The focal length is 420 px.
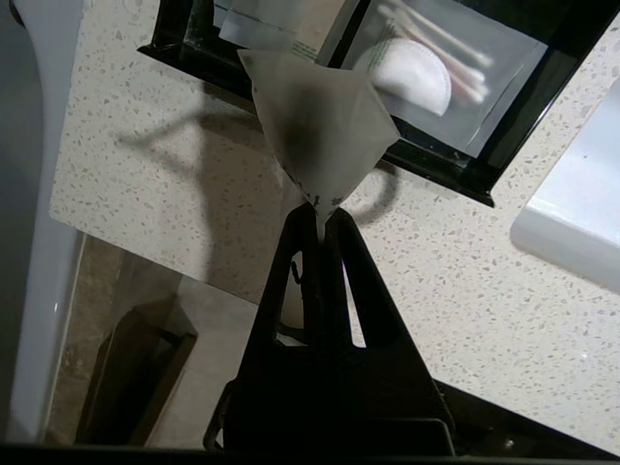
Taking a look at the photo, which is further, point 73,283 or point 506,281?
point 73,283

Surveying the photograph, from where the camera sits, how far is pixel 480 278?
0.315 m

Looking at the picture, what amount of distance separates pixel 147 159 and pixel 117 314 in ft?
1.757

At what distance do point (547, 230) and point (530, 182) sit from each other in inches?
1.83

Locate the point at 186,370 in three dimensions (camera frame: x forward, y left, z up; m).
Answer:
(1.479, 0.440, -0.493)

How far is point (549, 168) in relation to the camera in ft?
0.930

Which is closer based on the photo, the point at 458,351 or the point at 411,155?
the point at 411,155

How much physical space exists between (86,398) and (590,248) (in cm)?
81.6

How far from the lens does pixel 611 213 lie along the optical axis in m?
0.317

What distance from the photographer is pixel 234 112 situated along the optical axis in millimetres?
280

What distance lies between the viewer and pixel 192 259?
32.7 centimetres

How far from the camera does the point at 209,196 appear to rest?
305mm

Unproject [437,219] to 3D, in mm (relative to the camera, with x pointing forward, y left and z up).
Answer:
(300, -88, 9)

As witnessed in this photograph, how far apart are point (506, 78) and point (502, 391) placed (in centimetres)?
24.7

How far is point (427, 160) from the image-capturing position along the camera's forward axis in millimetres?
263

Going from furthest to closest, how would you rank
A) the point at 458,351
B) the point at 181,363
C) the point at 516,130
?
the point at 181,363 → the point at 458,351 → the point at 516,130

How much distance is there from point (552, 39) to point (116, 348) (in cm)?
86.5

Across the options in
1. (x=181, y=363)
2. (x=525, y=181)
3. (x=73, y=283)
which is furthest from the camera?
(x=181, y=363)

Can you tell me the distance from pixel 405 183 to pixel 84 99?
228 millimetres

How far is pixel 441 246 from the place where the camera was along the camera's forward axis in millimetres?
307

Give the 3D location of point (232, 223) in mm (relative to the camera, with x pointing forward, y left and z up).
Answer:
(312, 58, 6)

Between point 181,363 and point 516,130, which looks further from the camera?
point 181,363

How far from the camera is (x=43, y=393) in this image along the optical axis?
72.7cm
